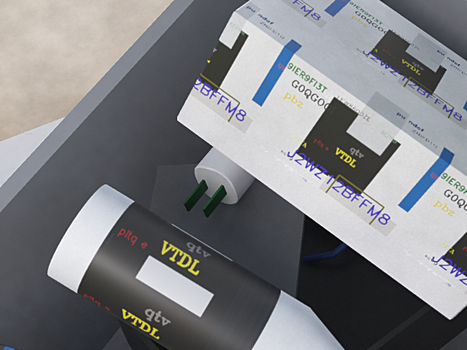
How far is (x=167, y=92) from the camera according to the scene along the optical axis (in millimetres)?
457

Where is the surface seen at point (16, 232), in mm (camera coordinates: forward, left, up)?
(400, 110, -30)

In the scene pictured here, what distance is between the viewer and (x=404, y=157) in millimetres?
325

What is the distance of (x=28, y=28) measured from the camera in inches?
33.99

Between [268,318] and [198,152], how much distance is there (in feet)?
0.668

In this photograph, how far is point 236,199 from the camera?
16.16 inches

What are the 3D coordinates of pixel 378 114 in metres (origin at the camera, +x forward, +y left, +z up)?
(0.321, -0.059, 0.025)

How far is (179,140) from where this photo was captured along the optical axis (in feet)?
1.603

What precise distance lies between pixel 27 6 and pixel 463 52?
1.796 ft

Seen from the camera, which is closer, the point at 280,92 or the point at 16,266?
the point at 280,92

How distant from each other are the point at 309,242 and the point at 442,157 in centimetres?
17.2

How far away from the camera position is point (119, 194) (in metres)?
0.345

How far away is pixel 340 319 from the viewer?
0.425 meters

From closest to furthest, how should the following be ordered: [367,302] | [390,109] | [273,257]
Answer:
[390,109], [273,257], [367,302]

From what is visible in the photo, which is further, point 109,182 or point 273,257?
point 109,182

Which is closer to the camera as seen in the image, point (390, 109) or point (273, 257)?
point (390, 109)

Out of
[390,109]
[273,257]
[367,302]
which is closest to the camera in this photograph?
[390,109]

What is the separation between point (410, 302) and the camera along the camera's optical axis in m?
0.424

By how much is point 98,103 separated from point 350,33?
13.7 cm

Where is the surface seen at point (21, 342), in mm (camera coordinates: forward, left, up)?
(442, 119, -94)

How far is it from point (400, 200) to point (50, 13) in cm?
61.7

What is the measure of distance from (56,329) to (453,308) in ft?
0.770

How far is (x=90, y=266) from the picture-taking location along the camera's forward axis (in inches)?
12.82
